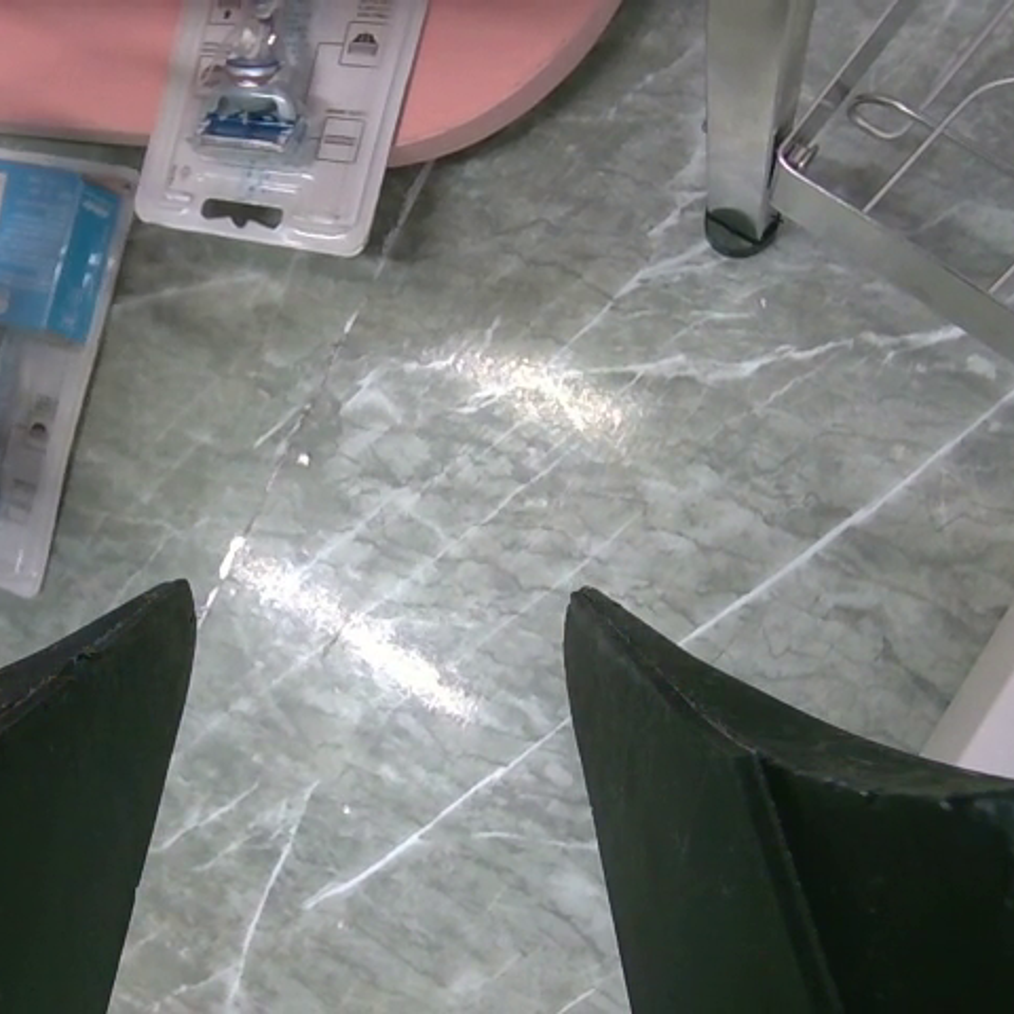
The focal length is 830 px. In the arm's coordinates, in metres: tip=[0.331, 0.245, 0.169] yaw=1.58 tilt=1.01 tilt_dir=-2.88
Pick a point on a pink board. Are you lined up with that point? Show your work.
Pink board: pixel (51, 68)
Where the gripper would land if lowered vertically: (554, 589)
Offset right in the picture ≈ -0.204 m
Offset up in the picture ≈ 0.221 m
Picture right, in the arm's axes = (cos(yaw), sin(yaw)) = (cos(1.58), sin(1.58)) = (-0.009, 1.000)
Picture up, in the arm's axes = (-sin(yaw), cos(yaw)) = (-1.000, -0.009)
Move = offset right × picture right + offset up × picture up = -0.204 × (-0.009, 1.000) + 0.221 × (-1.000, -0.009) = (-0.219, -0.206) m
Goal = tip + move = (0.331, 0.245) + (-0.219, -0.206) = (0.112, 0.039) m
Length of the move = √((-0.219)² + (-0.206)²) = 0.301 m
Lined up (within 0.02 m)? 0.301 ≥ 0.02, so no
